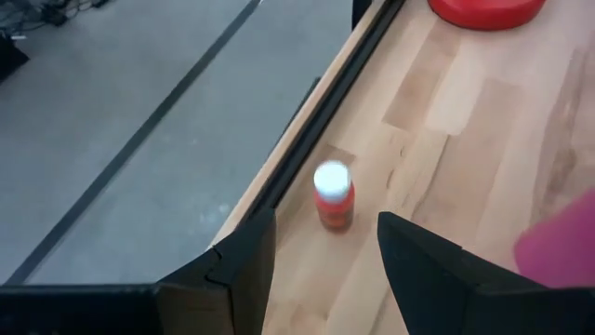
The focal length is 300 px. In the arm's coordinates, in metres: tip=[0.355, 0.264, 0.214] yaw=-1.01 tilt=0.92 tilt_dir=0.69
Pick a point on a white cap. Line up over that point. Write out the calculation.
White cap: pixel (332, 194)
Where the gripper would land: (348, 304)
Error right in the image ~ -0.002 m
Error up in the image ~ 0.059 m
Image right, in the arm's axes = (cos(yaw), sin(yaw)) = (cos(-1.01), sin(-1.01)) = (0.532, -0.847)
Image up, in the arm's axes = (-sin(yaw), cos(yaw)) = (0.847, 0.532)
Move = error right * image right + error up * image up = -0.002 * (0.532, -0.847) + 0.059 * (0.847, 0.532) = (0.049, 0.033) m
Target = tip + move = (0.355, 0.264) + (0.049, 0.033) = (0.404, 0.297) m
Length of the move = sqrt(0.049**2 + 0.033**2) = 0.059 m
Lined up before moving (within 0.02 m)? 0.059 >= 0.02, so no
